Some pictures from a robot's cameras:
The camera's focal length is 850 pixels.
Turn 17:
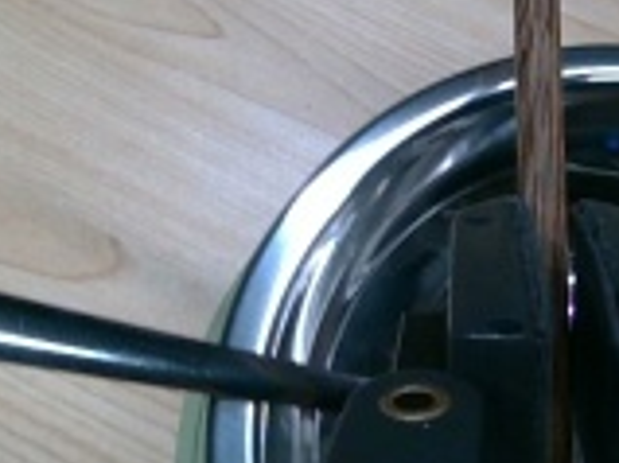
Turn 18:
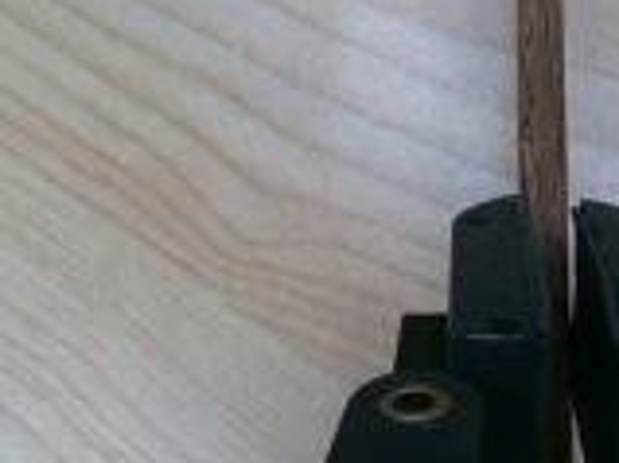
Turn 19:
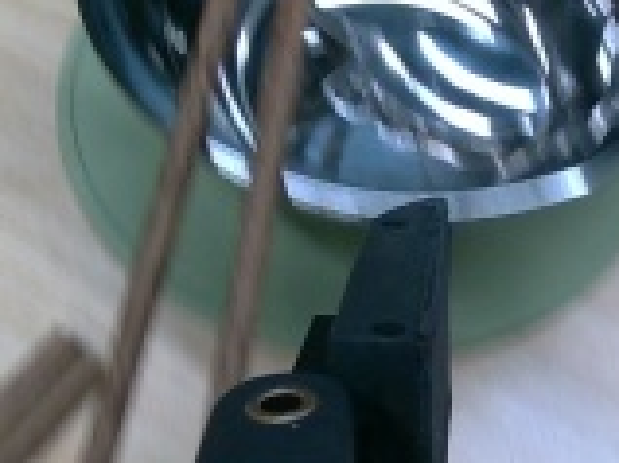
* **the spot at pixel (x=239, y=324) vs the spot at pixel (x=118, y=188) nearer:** spot at pixel (x=239, y=324)
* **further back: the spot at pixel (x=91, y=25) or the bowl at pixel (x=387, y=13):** bowl at pixel (x=387, y=13)
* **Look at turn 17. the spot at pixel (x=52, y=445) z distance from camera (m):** 0.188
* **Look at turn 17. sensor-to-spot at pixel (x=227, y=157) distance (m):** 0.212
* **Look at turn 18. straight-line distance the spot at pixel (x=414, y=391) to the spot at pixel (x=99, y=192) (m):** 0.092
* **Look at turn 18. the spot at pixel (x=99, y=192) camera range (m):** 0.150
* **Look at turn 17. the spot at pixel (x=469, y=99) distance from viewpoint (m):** 0.151
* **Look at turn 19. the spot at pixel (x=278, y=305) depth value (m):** 0.200
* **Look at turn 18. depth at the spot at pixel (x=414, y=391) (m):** 0.071
